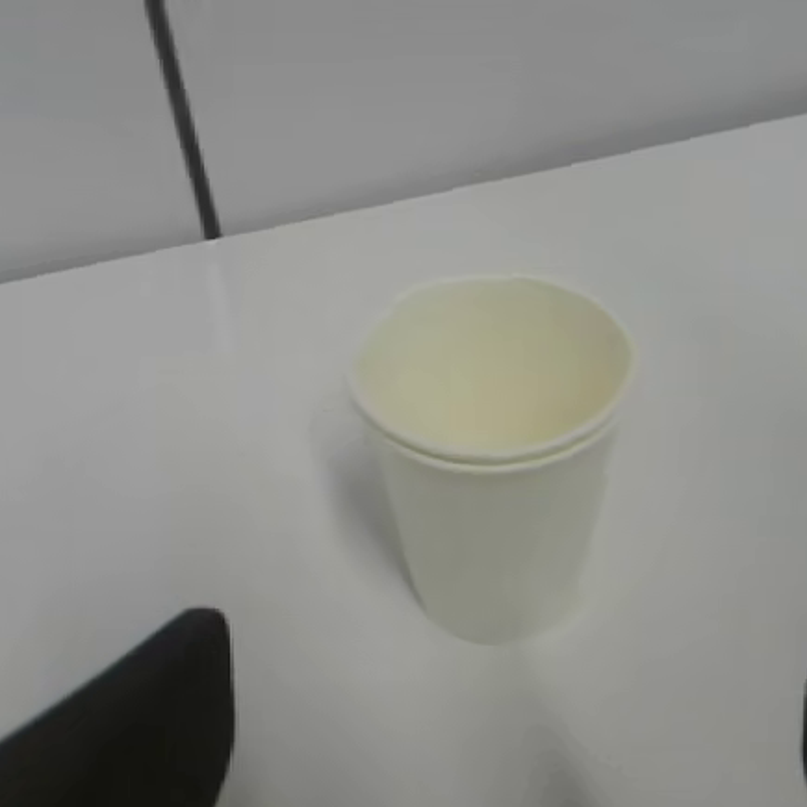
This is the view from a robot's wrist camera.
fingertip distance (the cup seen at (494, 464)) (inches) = 3.5
